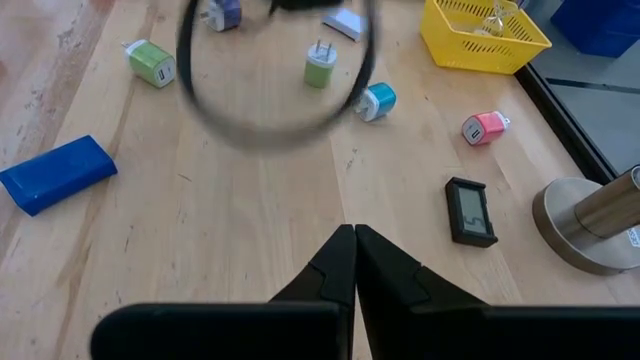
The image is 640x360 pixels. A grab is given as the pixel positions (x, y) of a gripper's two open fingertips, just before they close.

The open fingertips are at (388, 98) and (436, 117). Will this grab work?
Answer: No

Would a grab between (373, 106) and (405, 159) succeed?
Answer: No

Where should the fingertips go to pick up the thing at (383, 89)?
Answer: [[349, 97], [398, 118]]

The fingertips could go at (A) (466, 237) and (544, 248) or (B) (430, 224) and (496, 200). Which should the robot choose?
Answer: B

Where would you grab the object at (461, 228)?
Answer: [[426, 207], [503, 217]]

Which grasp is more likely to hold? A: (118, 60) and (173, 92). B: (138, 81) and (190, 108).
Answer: A

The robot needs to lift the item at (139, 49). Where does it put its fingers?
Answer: [[123, 61], [173, 87]]

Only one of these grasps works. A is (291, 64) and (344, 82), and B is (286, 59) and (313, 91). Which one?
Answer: A

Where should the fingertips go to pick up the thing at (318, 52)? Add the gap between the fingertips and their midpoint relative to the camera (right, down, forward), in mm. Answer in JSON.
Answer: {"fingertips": [[296, 65], [340, 76]], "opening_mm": 52, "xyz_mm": [-3, -127, 372]}

